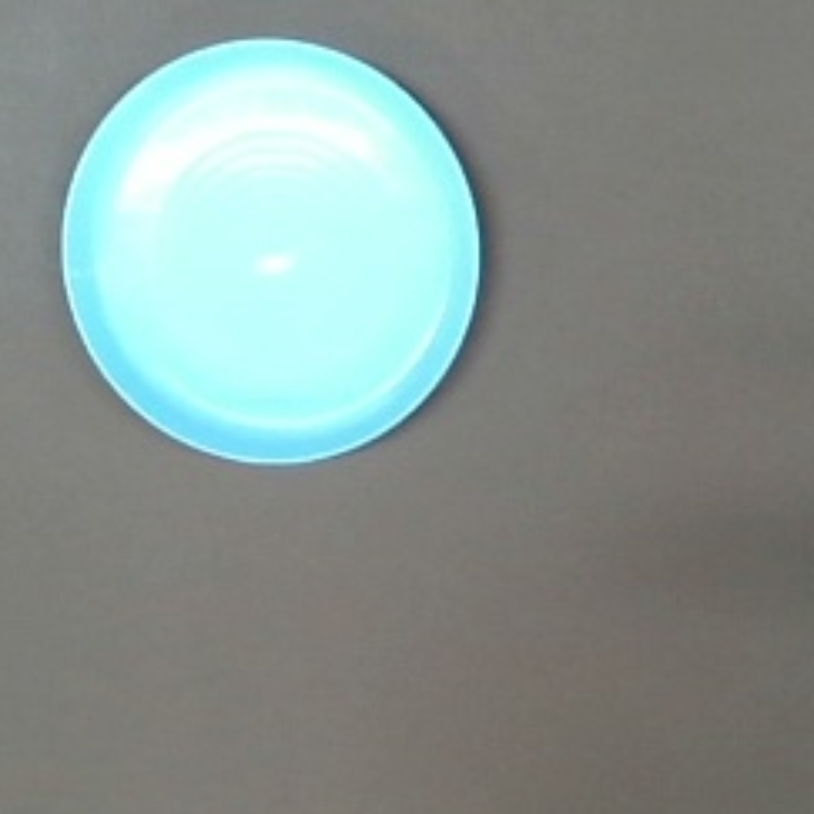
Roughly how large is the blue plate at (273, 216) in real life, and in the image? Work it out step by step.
Physical size ≈ 18.5 cm
Opposite edges: (271, 41), (271, 463)
Size in pixels = 463 - 41 = 422 px
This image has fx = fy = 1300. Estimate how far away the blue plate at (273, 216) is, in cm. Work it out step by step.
Distance = focal length · physical size / size in pixels = 1300 · 18.5 / 422 = 57.0 cm
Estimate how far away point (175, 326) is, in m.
0.590
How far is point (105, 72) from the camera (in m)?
0.580
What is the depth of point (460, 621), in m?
0.615
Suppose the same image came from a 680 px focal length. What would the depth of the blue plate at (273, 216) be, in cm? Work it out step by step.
Distance = focal length · physical size / size in pixels = 680 · 18.5 / 422 = 29.8 cm
